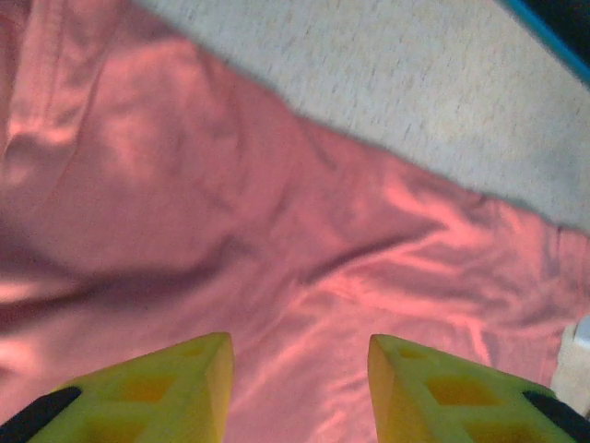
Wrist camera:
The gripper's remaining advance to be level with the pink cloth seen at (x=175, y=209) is 16cm.
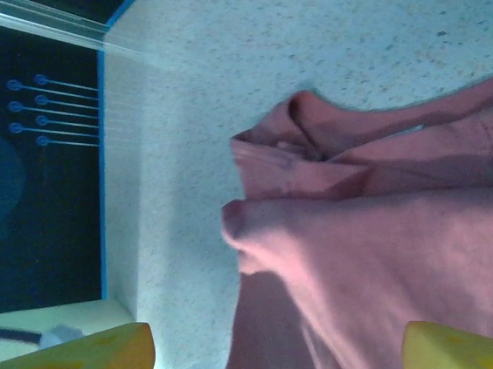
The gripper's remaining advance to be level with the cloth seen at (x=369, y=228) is 8cm.
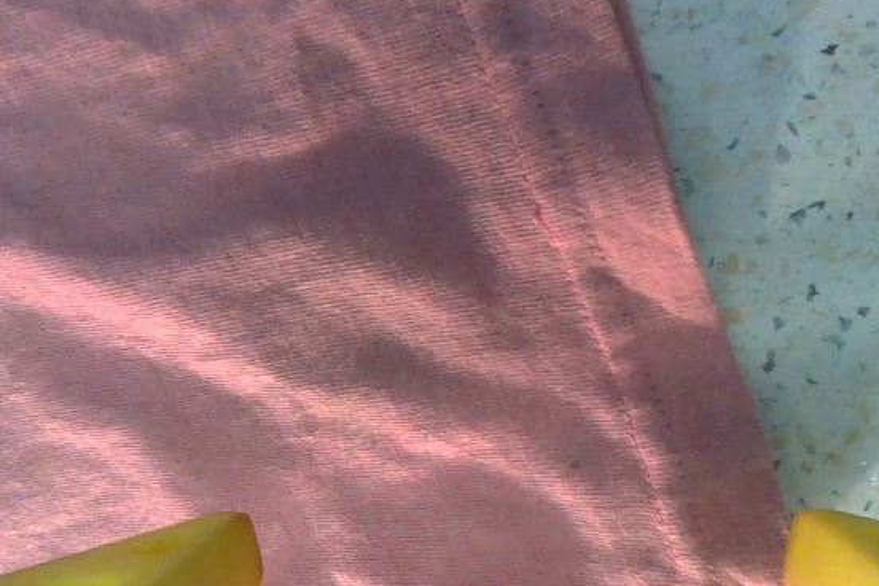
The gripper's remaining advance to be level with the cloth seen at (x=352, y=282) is 3cm.
